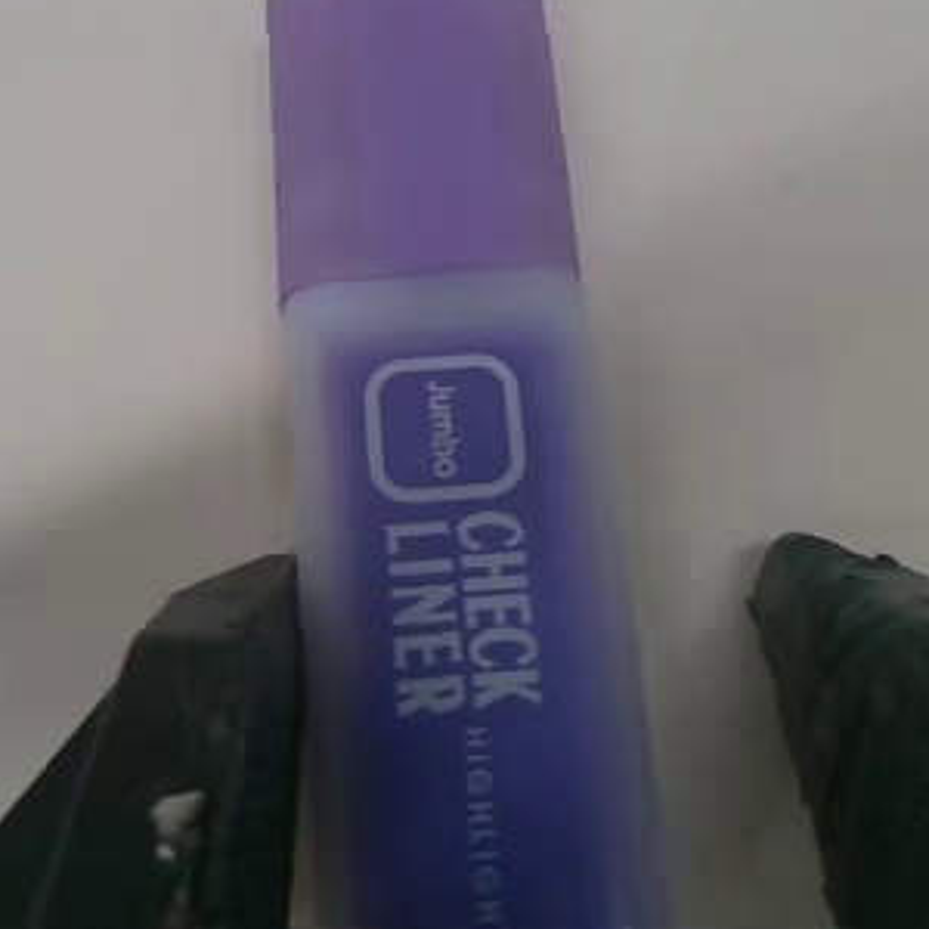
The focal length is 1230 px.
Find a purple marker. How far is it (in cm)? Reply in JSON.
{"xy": [466, 602], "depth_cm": 8.8}
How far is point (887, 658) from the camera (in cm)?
8.0
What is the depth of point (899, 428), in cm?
10.9
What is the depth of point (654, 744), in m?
0.101
